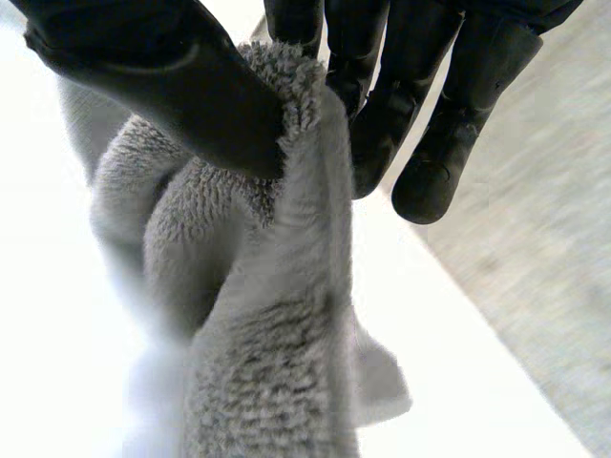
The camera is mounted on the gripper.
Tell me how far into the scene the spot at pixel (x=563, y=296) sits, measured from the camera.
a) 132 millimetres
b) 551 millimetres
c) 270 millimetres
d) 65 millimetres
b
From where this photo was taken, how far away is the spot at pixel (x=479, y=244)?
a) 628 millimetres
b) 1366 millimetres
a
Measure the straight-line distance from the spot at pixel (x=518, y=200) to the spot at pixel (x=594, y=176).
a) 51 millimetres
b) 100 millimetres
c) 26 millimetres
b
